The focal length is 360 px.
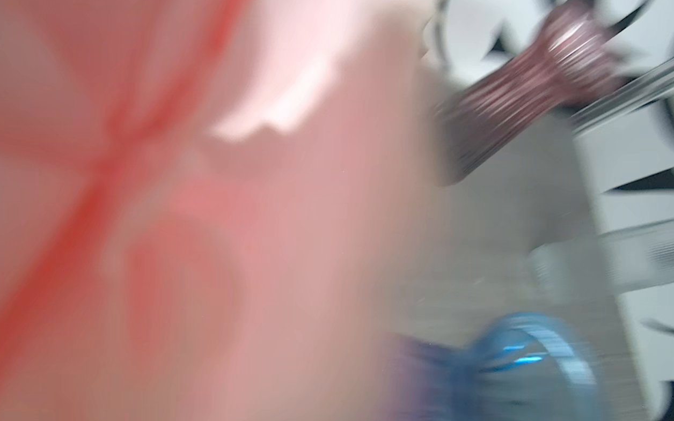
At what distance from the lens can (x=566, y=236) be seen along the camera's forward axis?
2.178 feet

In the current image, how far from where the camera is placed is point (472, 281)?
0.52 metres

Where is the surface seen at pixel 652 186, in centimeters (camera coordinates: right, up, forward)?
(56.3, 3.6, 73.5)

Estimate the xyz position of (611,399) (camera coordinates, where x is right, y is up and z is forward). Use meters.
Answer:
(0.409, -0.271, 0.583)

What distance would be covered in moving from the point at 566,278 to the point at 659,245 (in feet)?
0.37

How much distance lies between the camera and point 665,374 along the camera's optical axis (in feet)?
2.20

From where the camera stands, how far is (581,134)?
844mm

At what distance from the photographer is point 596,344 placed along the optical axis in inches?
23.96

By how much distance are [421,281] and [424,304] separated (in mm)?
28

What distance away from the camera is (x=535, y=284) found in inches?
23.00

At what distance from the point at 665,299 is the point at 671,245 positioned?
294mm

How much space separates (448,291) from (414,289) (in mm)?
57

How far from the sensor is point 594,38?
40.2 centimetres

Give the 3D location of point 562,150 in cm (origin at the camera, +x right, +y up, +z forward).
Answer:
(41.9, 10.1, 75.1)

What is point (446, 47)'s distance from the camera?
0.63 metres

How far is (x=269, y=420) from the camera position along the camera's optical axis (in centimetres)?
14.0

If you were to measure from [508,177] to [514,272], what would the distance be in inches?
6.07
